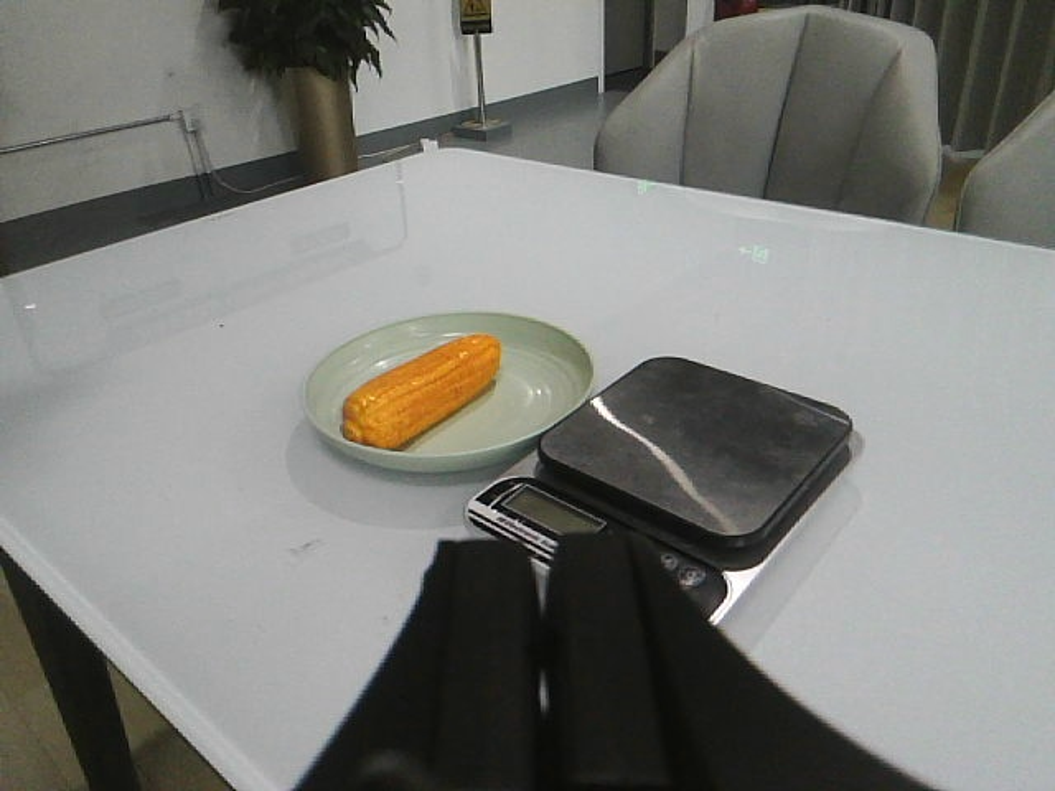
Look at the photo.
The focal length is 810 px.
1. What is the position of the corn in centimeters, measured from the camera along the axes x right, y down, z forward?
(-6.5, 1.2, 51.0)
